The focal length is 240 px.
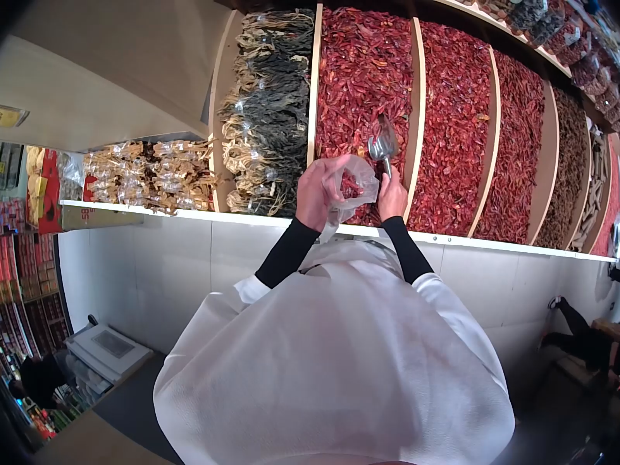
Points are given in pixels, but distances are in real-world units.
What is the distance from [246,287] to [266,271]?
1.96 inches

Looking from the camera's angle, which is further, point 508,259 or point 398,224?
point 508,259

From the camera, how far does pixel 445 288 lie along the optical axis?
0.40m

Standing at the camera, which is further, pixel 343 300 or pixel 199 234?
pixel 199 234

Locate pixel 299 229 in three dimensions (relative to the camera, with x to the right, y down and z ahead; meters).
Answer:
(-0.017, -0.006, 0.402)

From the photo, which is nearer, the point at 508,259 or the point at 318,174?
the point at 318,174

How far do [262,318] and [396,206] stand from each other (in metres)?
0.39

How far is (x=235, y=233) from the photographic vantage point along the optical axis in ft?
5.25

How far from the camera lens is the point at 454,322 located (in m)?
0.31

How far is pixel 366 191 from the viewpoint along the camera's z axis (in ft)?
1.65

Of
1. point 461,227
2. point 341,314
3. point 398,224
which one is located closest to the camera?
point 341,314

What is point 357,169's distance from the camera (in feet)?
1.54

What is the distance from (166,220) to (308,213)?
165.9 cm

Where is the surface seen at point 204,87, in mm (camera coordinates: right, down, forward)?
(-267, -364, 477)

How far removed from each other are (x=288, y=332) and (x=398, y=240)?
0.35 meters

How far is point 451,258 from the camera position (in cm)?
149.8

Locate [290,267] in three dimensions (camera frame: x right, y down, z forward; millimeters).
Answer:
(-35, 62, 422)

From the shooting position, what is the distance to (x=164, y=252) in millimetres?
1694

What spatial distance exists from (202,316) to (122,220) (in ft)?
6.19

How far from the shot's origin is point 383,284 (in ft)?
1.30

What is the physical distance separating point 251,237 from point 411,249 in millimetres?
1263

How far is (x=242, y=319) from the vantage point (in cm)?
30.3

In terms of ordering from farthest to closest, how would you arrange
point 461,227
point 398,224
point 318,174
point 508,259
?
1. point 508,259
2. point 461,227
3. point 398,224
4. point 318,174
